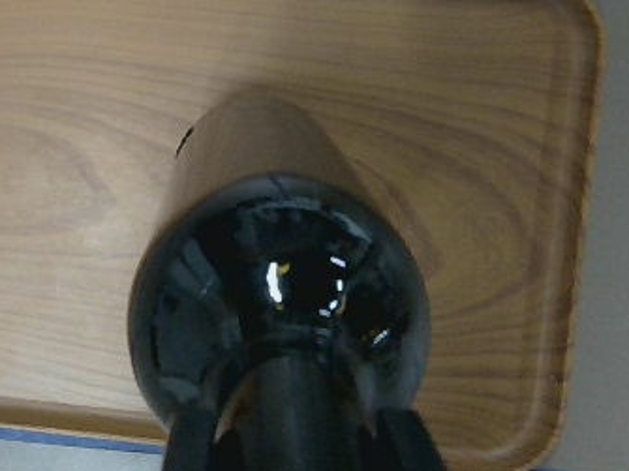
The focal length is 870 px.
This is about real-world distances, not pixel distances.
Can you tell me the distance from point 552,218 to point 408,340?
21.1 centimetres

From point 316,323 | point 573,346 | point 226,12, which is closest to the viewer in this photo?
point 316,323

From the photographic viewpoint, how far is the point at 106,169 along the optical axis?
0.385 meters

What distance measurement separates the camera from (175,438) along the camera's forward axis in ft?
0.497

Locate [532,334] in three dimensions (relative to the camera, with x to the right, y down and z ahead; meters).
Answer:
(0.096, 0.044, 0.405)

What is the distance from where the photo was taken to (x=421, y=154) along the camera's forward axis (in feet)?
1.286

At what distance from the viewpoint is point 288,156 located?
239 millimetres

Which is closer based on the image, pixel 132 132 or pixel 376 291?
pixel 376 291

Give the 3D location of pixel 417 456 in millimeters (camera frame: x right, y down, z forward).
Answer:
(16, 35, 147)

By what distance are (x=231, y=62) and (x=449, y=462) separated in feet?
0.670

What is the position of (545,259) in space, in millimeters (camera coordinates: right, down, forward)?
(102, 10, 401)

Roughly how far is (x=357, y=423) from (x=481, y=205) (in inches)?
9.79

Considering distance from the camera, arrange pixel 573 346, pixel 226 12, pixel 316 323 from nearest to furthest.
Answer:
pixel 316 323 → pixel 226 12 → pixel 573 346

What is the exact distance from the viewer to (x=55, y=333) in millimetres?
394

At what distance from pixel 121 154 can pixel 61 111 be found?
3.4 cm

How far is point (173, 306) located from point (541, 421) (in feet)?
0.841

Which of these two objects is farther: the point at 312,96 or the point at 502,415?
the point at 502,415

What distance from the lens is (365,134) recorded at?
1.277 feet

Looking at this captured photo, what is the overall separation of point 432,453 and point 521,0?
11.15 inches

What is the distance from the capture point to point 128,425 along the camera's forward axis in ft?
1.317

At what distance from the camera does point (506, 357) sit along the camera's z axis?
0.406 meters

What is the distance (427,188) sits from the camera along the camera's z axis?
0.394 metres
